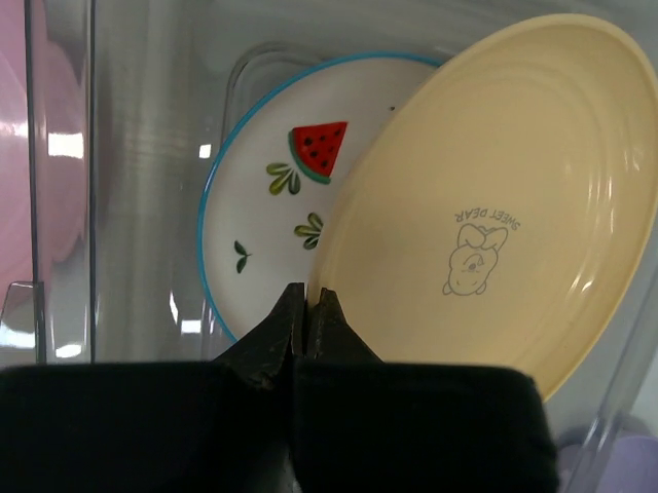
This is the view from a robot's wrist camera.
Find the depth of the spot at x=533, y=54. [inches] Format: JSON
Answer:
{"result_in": 6}
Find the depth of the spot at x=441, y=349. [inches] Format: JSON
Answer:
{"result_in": 8}
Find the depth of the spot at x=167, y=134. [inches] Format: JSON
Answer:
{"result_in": 8}
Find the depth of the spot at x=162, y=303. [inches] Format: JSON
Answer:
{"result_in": 9}
